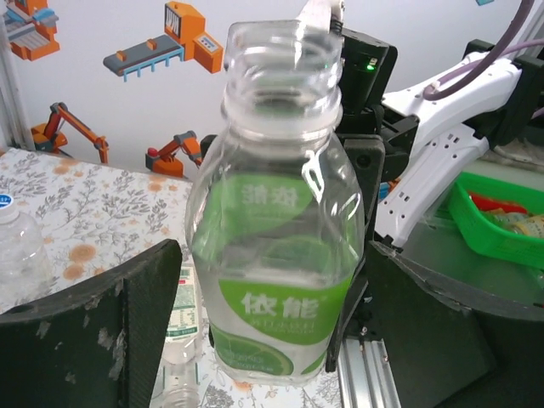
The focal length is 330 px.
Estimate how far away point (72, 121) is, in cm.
76.9
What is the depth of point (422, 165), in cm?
46.8
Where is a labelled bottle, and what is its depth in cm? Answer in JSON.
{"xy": [276, 255], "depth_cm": 11.4}
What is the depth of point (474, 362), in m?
0.065
